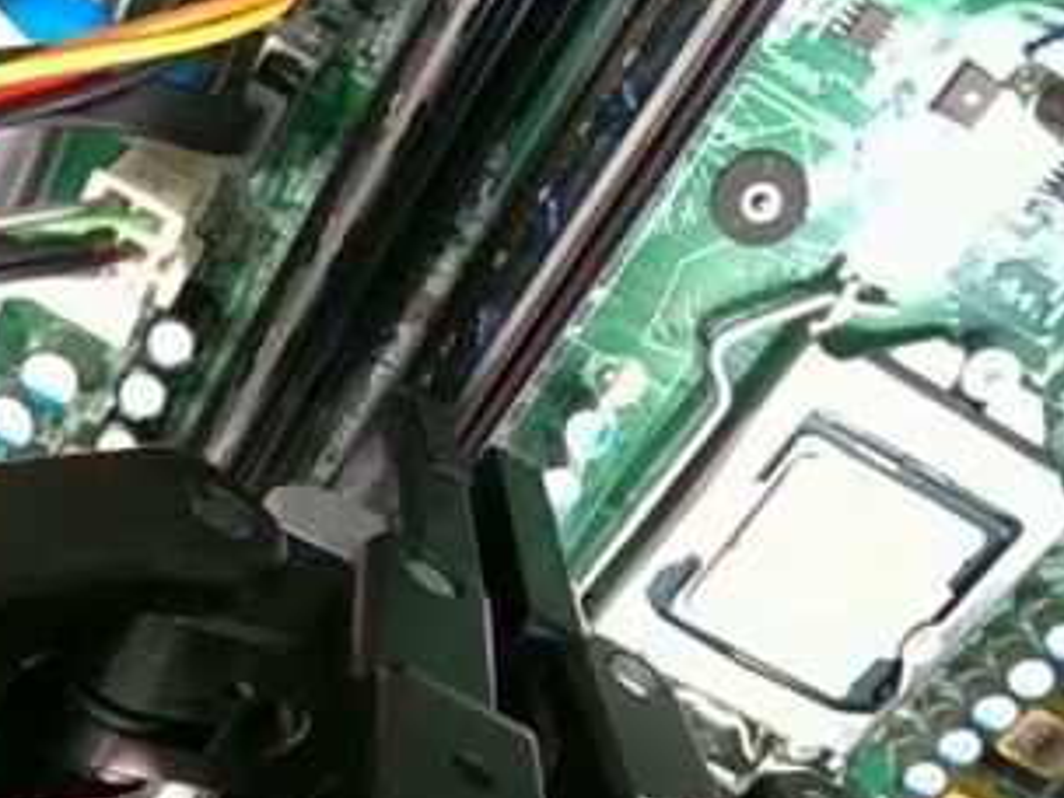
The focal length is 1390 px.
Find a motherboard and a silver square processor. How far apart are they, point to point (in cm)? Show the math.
Motherboard: pixel (960, 320), depth ≈ 17.8 cm
Silver square processor: pixel (845, 530), depth ≈ 18.9 cm
Gap across the image ≈ 2.9 cm
Depth gap = 18.9 − 17.8 = 1.1 cm
Total distance = √(gap across the image² + depth gap²) = √(2.9² + 1.1²) = 3.1 cm
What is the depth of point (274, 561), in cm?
11.6
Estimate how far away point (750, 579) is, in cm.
19.5
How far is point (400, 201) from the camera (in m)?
0.172
